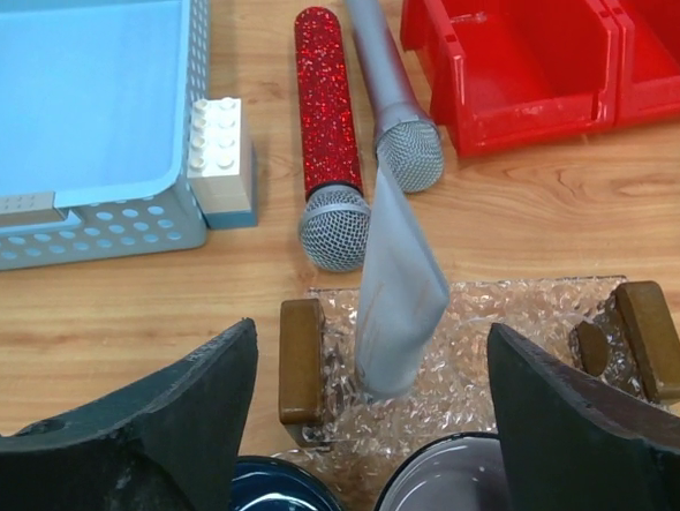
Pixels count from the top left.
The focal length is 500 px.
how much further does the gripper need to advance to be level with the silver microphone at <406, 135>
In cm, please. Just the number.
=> 20.1
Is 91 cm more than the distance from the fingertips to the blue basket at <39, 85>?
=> yes
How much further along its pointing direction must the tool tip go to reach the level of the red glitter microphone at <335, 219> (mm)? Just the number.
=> 132
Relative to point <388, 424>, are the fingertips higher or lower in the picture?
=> higher
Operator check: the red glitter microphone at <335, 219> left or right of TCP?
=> left
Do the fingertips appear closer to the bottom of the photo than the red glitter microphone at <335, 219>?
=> yes
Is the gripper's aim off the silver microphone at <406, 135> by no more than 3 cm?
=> no
